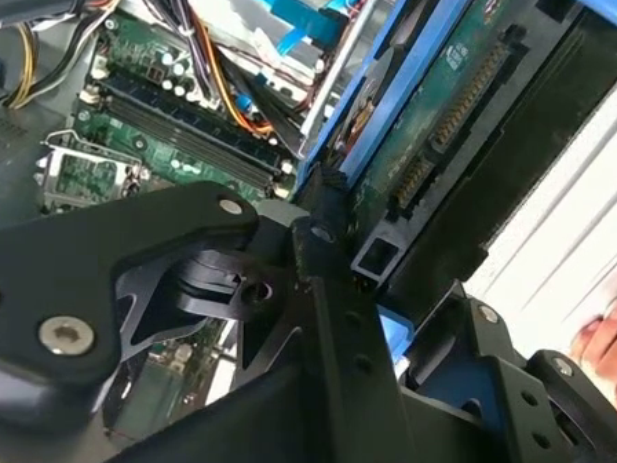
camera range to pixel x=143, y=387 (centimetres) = 44.3
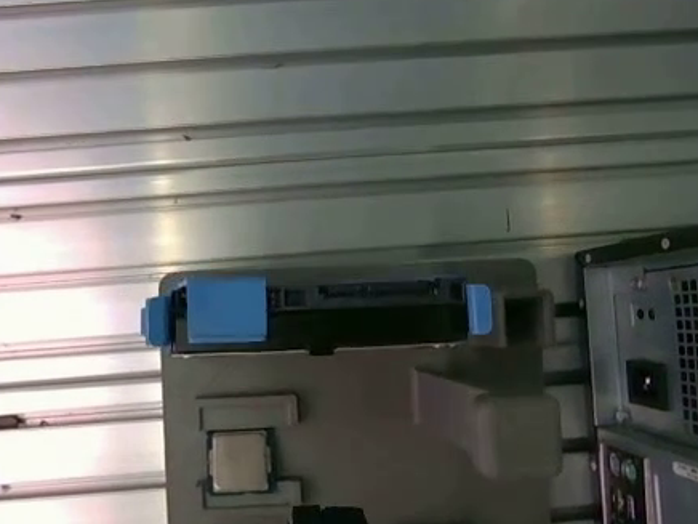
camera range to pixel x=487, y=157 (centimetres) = 38.9
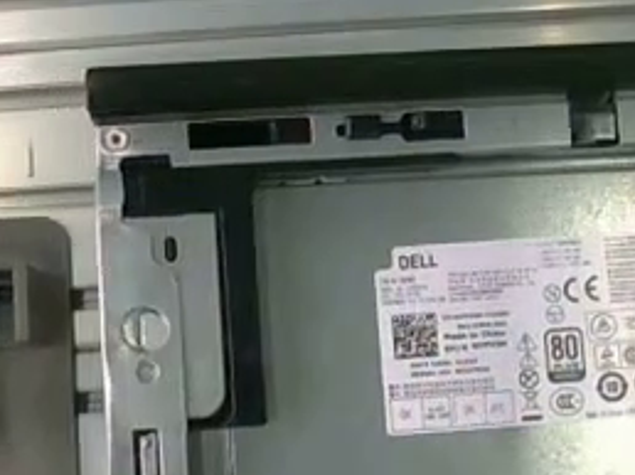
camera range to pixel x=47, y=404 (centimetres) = 35.8
